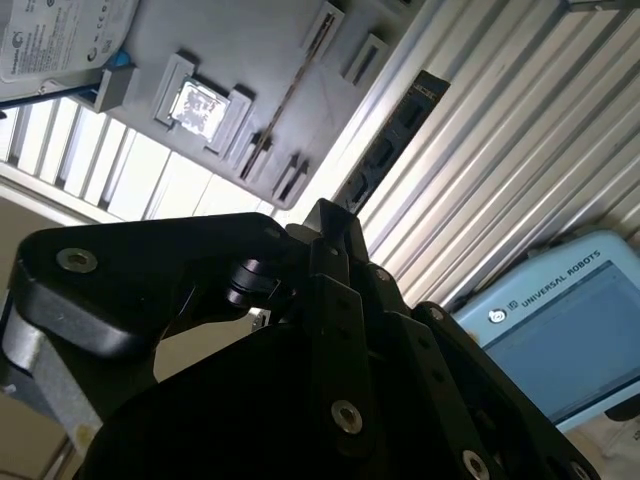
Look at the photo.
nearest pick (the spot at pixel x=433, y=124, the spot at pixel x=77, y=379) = the spot at pixel x=77, y=379
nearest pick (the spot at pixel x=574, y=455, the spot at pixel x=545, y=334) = the spot at pixel x=574, y=455
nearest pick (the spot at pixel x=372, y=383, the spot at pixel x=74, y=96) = the spot at pixel x=372, y=383
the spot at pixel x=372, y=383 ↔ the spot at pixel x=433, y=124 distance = 29.0 cm
